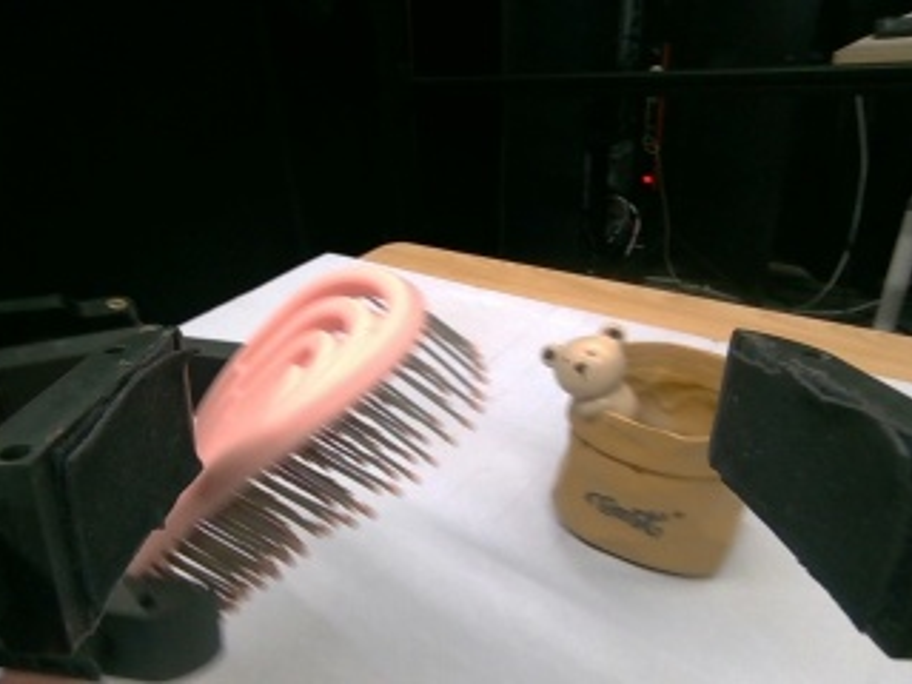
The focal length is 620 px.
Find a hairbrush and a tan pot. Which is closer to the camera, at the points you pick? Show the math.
Hairbrush: pixel (332, 403), depth ≈ 11.6 cm
Tan pot: pixel (648, 505), depth ≈ 24.6 cm
Compare the depths: 11.6 < 24.6
Closer to the camera: hairbrush
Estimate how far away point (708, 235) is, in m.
1.792
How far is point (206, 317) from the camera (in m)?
0.559
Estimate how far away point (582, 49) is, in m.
1.618
